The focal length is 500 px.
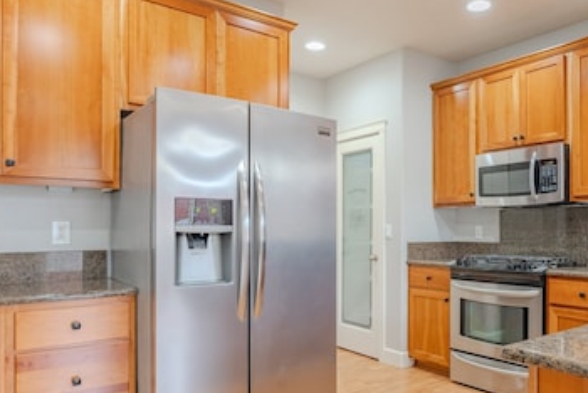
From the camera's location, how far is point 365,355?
4.55 meters

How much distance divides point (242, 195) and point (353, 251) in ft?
8.50

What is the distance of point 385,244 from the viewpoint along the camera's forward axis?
4345mm

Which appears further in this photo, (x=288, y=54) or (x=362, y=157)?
(x=362, y=157)

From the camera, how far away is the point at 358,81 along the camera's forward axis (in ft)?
15.7

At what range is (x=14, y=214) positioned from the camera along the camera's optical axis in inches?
108

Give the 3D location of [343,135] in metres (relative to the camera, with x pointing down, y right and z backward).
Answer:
(-0.59, 0.51, -4.90)

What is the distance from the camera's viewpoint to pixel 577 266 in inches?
134

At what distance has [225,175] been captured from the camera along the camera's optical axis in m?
2.43

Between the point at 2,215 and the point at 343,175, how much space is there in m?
2.99

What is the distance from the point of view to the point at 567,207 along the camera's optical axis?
11.9 feet

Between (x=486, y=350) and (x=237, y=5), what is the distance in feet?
9.19

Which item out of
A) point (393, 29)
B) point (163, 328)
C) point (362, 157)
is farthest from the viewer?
point (362, 157)

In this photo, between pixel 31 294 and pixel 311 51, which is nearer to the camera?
pixel 31 294

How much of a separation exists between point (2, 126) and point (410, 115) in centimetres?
295

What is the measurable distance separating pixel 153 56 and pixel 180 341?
4.88ft

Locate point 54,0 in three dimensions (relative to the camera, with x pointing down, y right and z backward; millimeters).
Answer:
(-913, -1095, -2598)

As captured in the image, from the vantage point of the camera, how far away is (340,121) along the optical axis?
5004mm

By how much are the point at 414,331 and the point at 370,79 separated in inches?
90.9

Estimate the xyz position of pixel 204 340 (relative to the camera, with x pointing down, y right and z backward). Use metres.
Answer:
(0.65, -0.39, -2.34)

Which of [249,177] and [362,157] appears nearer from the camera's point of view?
[249,177]

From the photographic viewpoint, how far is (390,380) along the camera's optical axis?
379 cm

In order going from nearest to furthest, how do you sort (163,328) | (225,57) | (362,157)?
(163,328), (225,57), (362,157)
